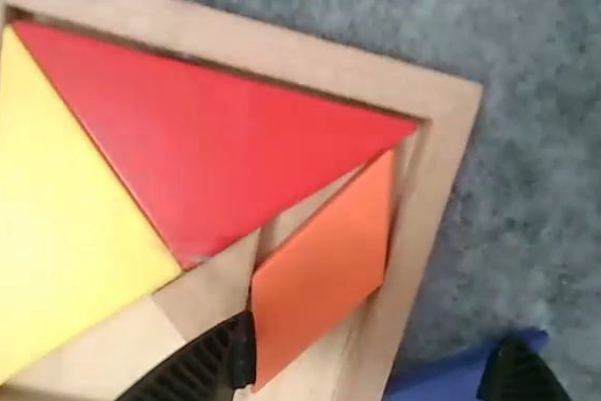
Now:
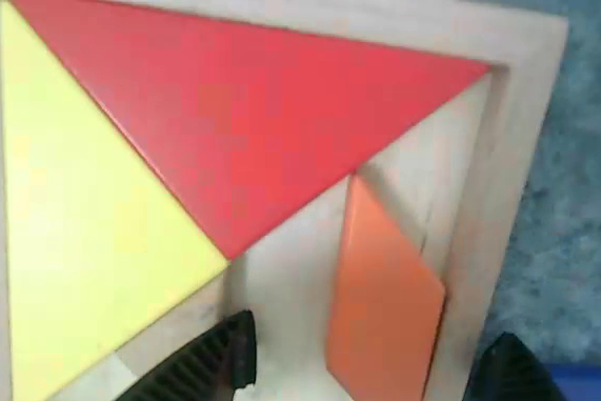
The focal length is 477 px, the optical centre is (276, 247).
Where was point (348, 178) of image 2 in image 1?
moved
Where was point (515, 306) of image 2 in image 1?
[451, 297]
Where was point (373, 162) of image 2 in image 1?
moved
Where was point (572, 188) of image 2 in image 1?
[494, 191]
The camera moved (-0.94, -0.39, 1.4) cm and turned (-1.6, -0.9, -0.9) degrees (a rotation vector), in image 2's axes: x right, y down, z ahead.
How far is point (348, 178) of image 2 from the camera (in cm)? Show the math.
In image 1: it moved, so can't triangulate
Estimated depth ≈ 11.5 cm
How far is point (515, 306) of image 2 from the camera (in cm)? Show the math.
In image 1: (451, 297)
Lens distortion: small
Without the rotation = (451, 297) rotated by (1.6, 0.9, 0.9) degrees = (458, 287)
Disparity in x = 458 − 515 = -57 px
Pixels from centre = 458 − 276 = 182 px
Depth = (focal length × move right − pixels from centre × move ahead) / disparity = (477 × (-0.94) − 182 × 1.4) / (-57) = (-448.38 − 254.8) / (-57) = -703.18 / (-57) = 12.3 cm
